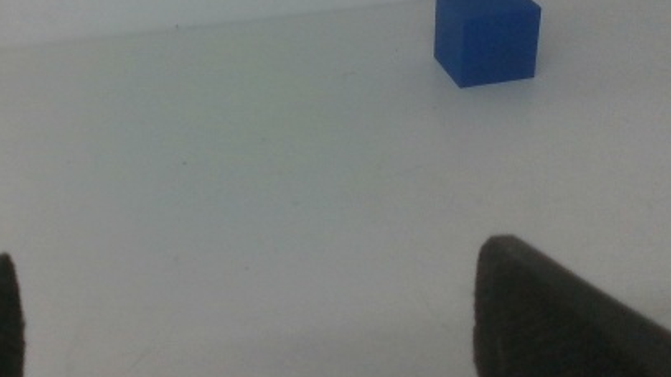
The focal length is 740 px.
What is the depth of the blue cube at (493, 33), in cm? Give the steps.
Physical size ≈ 7.0 cm
Edge pixels: (436, 41), (539, 27)
Apparent size = √((539 - 436)² + (41 - 27)²) = 104 px
Depth = focal length × physical size / apparent size = 740 × 7.0 / 104 = 49.8 cm
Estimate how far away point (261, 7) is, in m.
0.646
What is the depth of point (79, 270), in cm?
39.4
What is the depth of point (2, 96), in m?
0.588
